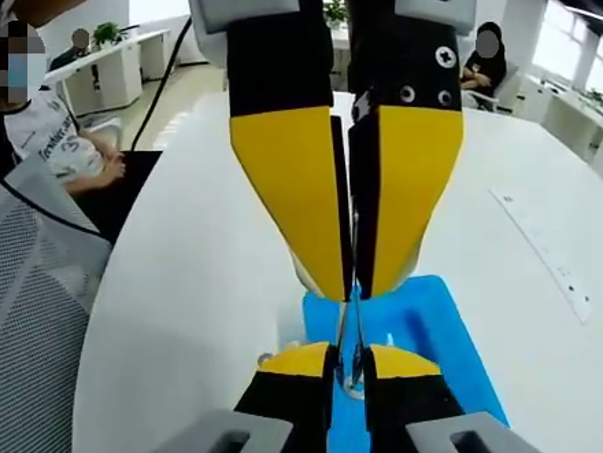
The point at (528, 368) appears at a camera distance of 200 mm.
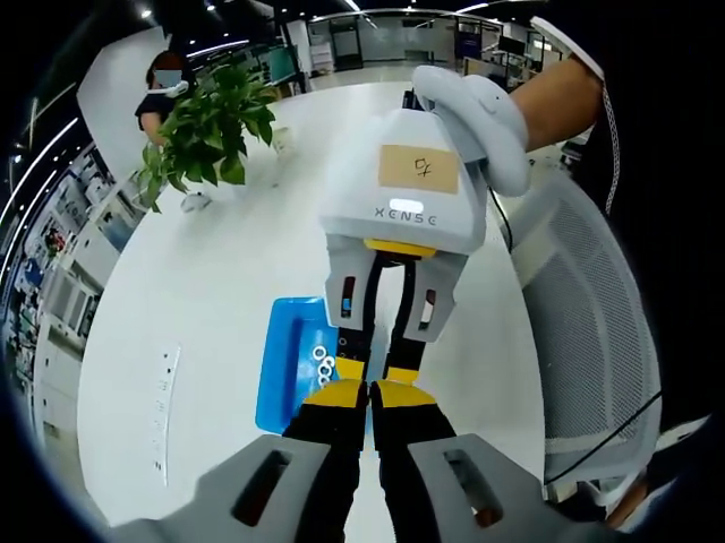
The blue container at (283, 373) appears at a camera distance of 279 mm.
